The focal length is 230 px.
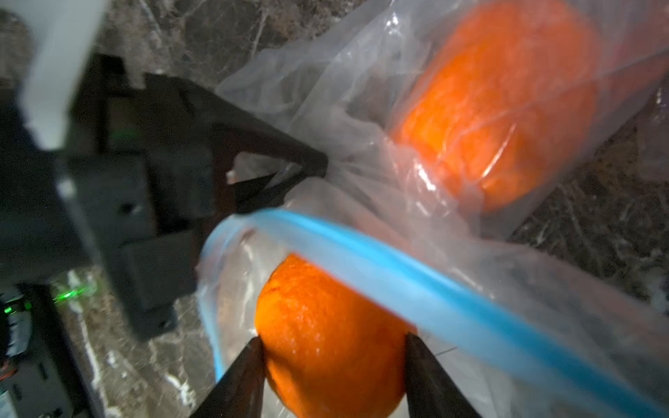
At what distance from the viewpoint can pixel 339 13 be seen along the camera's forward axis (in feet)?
0.488

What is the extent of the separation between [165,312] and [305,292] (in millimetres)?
46

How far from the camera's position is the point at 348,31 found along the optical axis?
5.79 inches

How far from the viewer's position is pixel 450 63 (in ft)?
0.328

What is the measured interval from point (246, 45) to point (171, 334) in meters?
0.208

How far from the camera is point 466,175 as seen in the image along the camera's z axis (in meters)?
0.099

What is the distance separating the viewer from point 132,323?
2.79 inches

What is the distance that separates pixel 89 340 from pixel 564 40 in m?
0.357

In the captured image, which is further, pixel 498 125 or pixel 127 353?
pixel 127 353

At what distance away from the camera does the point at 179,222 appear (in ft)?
0.221

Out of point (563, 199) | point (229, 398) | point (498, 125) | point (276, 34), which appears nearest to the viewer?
point (229, 398)

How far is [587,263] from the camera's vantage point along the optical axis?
0.121m

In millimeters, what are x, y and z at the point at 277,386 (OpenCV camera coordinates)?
(-19, 56, 82)

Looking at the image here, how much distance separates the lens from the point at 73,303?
0.205 metres

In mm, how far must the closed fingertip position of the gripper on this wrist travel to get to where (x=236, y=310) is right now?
100

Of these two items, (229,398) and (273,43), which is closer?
(229,398)

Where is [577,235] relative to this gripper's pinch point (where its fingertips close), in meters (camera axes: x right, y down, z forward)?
(0.128, -0.040, 0.027)

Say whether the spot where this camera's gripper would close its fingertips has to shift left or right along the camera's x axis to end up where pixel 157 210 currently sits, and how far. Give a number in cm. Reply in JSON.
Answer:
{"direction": "left", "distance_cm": 4.6}

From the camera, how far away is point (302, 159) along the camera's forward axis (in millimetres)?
123

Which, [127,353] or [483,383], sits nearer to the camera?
[483,383]

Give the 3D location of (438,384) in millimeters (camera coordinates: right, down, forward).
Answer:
(31, 46, 67)

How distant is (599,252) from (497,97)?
0.098 m

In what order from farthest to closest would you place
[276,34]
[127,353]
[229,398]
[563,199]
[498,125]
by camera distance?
[127,353] > [276,34] > [563,199] > [498,125] > [229,398]

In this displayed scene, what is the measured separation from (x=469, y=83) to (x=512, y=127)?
0.93 inches

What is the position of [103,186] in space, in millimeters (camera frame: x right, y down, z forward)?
(-49, -6, 50)

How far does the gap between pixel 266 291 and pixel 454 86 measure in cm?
11.0

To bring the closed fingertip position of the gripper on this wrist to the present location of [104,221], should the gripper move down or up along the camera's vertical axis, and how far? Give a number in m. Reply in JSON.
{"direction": "up", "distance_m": 0.049}
